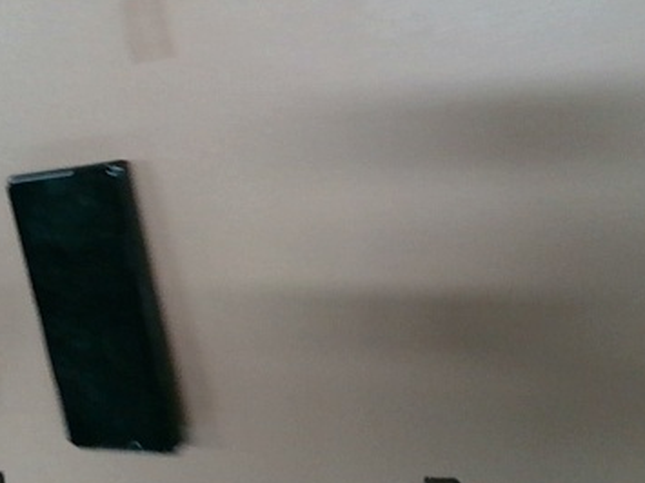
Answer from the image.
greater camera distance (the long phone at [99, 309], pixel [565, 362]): The long phone at [99, 309]
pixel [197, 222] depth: 0.34 meters
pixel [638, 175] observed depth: 0.28 meters
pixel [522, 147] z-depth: 0.29 meters
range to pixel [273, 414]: 0.36 meters
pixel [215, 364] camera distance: 0.36 meters
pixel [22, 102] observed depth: 0.34 meters
